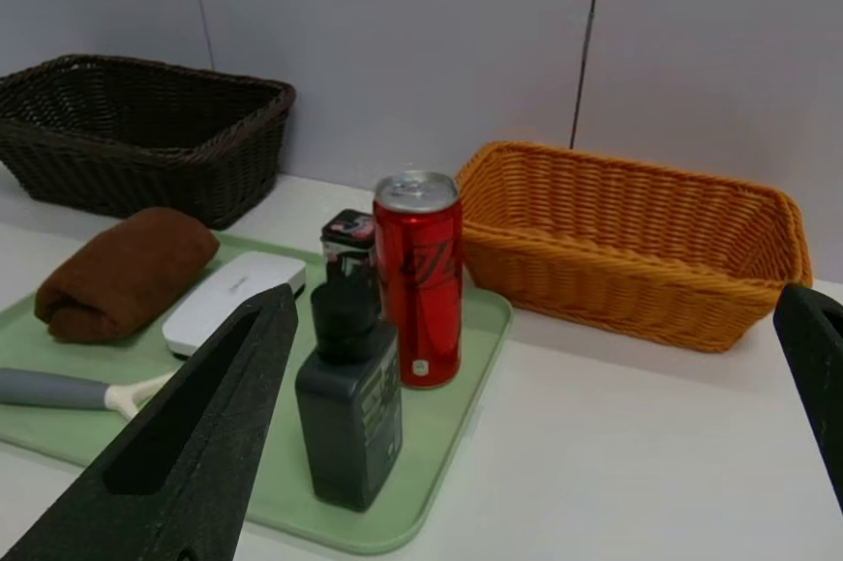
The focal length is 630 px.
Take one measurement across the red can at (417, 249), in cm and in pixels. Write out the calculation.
True span ≈ 14.9 cm
Edges: (416, 171), (421, 387)
Apparent span = √((421 − 416)² + (387 − 171)²) = 216 px
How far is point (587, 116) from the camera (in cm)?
59.6
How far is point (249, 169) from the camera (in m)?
0.630
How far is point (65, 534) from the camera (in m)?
0.071
